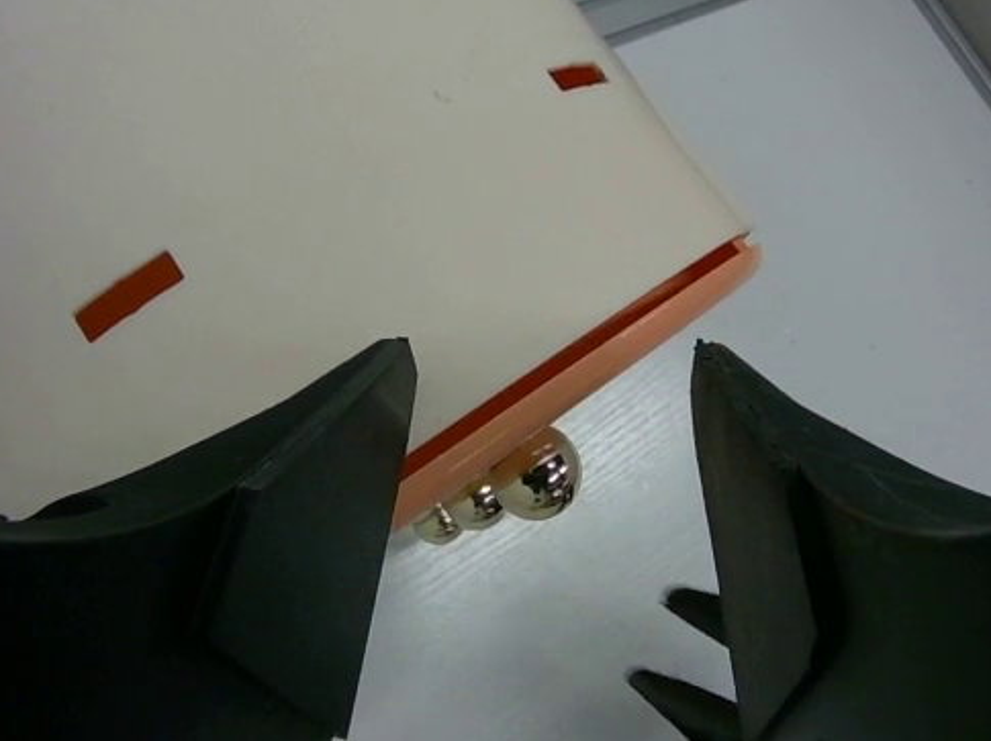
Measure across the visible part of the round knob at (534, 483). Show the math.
Real size ~ 2.4 cm
Edge pixels: (504, 508), (575, 452)
Size in the image = sqrt((575 - 504)**2 + (508 - 452)**2) = 90 px
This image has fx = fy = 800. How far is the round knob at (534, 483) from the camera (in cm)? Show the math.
Depth = focal length * real size / size in the image = 800 * 2.4 / 90 = 21.3 cm
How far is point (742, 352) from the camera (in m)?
0.469
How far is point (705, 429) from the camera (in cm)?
13.1
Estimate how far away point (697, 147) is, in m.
0.509
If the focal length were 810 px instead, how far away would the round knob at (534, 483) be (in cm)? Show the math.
Depth = focal length * real size / size in the image = 810 * 2.4 / 90 = 21.6 cm
